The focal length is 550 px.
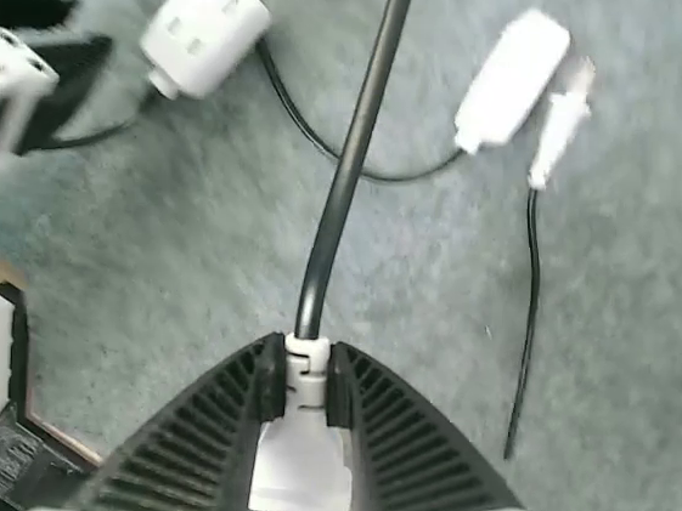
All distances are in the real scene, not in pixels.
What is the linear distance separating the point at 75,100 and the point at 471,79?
16.1cm

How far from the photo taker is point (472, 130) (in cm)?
23.2

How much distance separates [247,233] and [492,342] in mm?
127

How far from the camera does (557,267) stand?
0.256 m

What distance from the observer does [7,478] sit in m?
0.261

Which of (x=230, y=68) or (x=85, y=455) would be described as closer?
(x=230, y=68)

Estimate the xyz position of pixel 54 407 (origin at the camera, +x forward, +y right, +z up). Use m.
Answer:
(0.262, -0.137, -0.073)

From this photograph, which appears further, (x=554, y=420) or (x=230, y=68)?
(x=554, y=420)

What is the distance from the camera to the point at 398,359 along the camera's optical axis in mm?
260

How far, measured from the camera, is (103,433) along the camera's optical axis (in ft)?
0.863

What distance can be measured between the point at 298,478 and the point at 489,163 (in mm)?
171

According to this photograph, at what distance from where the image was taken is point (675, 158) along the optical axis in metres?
0.251

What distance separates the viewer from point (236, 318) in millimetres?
258

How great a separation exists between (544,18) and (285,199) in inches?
5.19

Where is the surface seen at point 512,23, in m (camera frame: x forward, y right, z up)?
(0.244, 0.076, 0.102)

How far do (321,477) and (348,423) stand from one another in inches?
1.16

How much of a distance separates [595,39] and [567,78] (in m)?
0.020

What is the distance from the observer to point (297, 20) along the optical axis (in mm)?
244

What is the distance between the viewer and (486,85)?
235 mm

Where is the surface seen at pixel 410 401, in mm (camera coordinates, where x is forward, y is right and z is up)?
(107, 14, -29)
